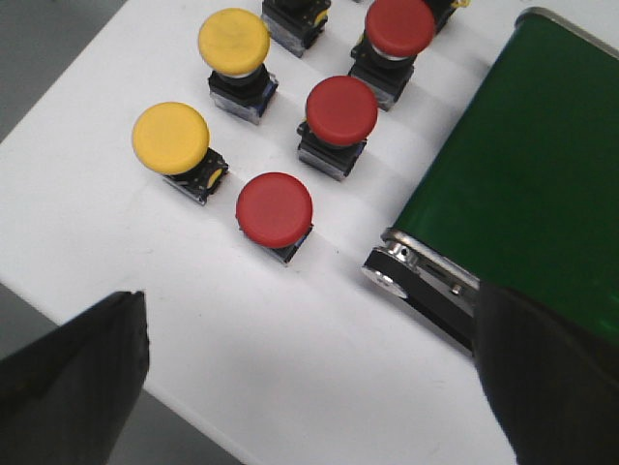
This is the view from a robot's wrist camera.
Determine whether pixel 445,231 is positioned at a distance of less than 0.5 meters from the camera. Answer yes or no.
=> yes
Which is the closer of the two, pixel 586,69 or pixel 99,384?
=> Pixel 99,384.
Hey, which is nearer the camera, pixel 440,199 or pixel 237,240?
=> That's pixel 440,199.
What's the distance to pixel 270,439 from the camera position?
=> Around 0.279 meters.
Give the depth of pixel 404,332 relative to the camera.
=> 0.296 meters.
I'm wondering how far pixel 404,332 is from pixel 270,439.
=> roughly 0.102 meters
